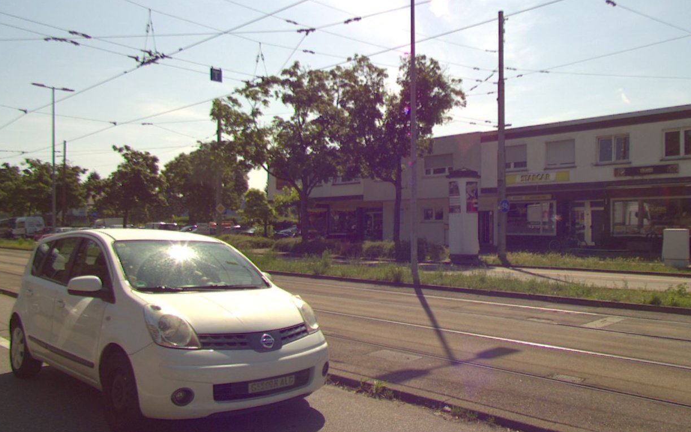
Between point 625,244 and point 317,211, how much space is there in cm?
2574

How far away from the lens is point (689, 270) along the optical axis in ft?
61.5

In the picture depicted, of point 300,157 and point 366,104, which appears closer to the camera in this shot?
point 366,104

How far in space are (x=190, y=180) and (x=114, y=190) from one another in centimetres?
783

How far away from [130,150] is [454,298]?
52378mm

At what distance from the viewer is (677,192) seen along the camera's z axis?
2650cm

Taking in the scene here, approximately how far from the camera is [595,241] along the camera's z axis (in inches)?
1202

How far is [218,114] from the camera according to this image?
34.8m

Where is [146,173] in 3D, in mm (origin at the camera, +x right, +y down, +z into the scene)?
(-18544, -3837, 55584)

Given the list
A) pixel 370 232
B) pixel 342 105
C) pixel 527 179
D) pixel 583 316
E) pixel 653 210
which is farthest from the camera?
pixel 370 232

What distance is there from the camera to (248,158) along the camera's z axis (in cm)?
3490

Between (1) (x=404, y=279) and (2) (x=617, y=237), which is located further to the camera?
(2) (x=617, y=237)

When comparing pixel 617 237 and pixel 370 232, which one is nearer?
pixel 617 237

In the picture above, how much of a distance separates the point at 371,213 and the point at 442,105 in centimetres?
1497

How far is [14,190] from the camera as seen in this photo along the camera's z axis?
6864 cm

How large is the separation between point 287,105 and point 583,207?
60.0 feet

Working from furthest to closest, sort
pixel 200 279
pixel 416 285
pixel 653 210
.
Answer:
pixel 653 210 > pixel 416 285 > pixel 200 279

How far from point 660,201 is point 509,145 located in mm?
9754

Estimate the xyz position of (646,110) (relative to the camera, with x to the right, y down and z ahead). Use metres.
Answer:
(14.57, -4.94, 25.78)

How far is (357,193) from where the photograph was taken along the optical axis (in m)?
41.1

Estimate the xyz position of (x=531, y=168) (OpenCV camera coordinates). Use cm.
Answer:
(1039, -258, 3044)

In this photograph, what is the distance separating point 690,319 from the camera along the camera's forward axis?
8757 mm

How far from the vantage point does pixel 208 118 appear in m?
34.8
